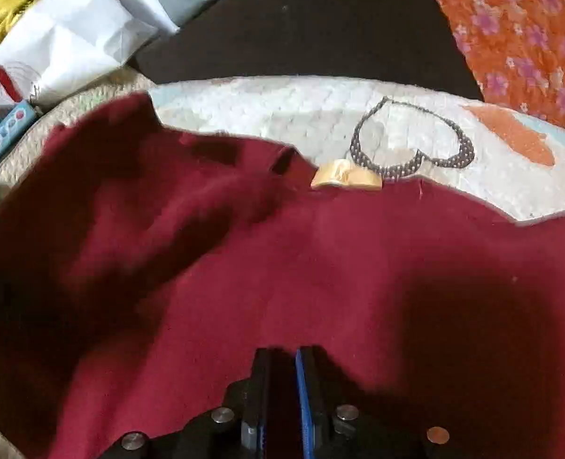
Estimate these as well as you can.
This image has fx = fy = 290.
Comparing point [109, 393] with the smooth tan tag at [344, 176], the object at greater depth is the smooth tan tag at [344, 176].
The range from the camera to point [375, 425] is 6 cm.
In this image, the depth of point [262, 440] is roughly 6 cm.
